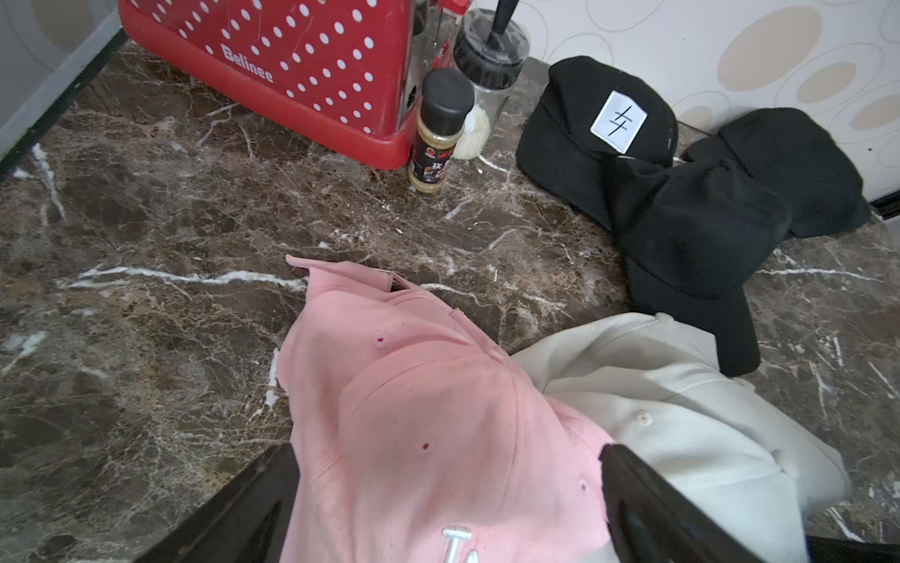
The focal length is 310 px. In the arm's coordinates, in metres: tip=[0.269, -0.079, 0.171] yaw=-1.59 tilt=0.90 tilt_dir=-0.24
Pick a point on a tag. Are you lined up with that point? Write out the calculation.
Tag: at (620, 120)
Spot straight below the gripper: (389, 436)
Gap right in the picture ≈ 0.232 m
Gap up in the picture ≈ 0.305 m
Picture right, in the arm's axes = (cos(yaw), sin(yaw)) = (cos(-1.59), sin(-1.59)) = (-0.019, -1.000)
Picture up, in the arm's axes = (-sin(yaw), cos(yaw)) = (1.000, -0.019)
Move = gap right · picture right + gap up · picture up = 0.232 · (-0.019, -1.000) + 0.305 · (1.000, -0.019) = (0.301, -0.238) m
Goal = tip + move = (0.269, -0.079) + (0.301, -0.238) = (0.570, -0.317) m
Length of the move = √(0.301² + (-0.238)²) = 0.384 m
Lined up (within 0.02 m)? 0.384 ≥ 0.02, so no
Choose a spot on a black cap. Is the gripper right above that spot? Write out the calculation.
Black cap: at (448, 95)
Spot straight below the gripper: (389, 436)
Gap right in the picture ≈ 0.017 m
Gap up in the picture ≈ 0.216 m
Picture right, in the arm's axes = (cos(yaw), sin(yaw)) = (cos(-1.59), sin(-1.59)) = (-0.019, -1.000)
Picture up, in the arm's axes = (-sin(yaw), cos(yaw)) = (1.000, -0.019)
Move = gap right · picture right + gap up · picture up = 0.017 · (-0.019, -1.000) + 0.216 · (1.000, -0.019) = (0.216, -0.021) m
Goal = tip + move = (0.269, -0.079) + (0.216, -0.021) = (0.485, -0.100) m
Length of the move = √(0.216² + (-0.021)²) = 0.217 m
Lined up (within 0.02 m)? 0.217 ≥ 0.02, so no
